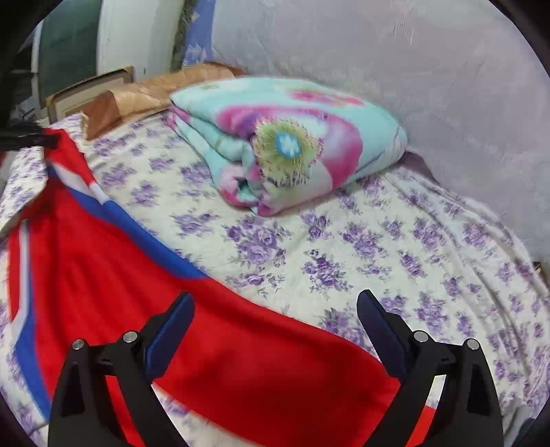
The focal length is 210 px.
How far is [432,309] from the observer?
9.48 inches

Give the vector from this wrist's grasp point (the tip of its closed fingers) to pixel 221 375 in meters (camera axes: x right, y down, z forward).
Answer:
(-0.048, 0.083, 0.018)

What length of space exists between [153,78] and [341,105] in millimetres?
630

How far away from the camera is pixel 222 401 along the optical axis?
0.132 metres

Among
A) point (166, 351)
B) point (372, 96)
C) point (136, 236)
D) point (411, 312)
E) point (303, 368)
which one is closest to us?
point (166, 351)

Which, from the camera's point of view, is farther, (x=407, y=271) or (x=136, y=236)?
(x=407, y=271)

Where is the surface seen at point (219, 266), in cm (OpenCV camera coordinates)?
(-6.1, 3.4, 22.0)

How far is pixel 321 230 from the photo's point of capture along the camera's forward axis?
0.297 meters

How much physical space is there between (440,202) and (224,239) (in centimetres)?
46.4

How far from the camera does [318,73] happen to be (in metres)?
0.494

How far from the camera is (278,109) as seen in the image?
0.895ft

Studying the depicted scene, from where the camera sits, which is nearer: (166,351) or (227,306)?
(166,351)

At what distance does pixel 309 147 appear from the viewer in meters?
0.250

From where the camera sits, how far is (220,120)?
27.4 cm

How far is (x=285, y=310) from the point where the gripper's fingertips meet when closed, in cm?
9.4

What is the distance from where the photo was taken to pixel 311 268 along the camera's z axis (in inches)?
9.94

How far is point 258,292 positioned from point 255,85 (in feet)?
1.440

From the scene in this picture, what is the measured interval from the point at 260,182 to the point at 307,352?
19.1cm

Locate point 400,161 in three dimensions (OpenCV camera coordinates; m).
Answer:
(0.327, -0.191, 0.464)

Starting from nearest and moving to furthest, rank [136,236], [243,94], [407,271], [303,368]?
[303,368], [136,236], [407,271], [243,94]

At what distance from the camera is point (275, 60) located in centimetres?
55.2

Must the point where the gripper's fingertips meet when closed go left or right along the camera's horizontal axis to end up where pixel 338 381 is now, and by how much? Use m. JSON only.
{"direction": "right", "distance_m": 0.055}

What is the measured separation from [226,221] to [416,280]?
296 mm

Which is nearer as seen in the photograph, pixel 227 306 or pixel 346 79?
pixel 227 306

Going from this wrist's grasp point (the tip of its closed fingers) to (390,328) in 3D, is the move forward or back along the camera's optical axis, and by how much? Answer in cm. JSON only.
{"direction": "back", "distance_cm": 5.4}

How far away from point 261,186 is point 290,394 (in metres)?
0.224

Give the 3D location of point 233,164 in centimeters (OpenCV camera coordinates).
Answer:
(-6.0, -9.8, 28.0)
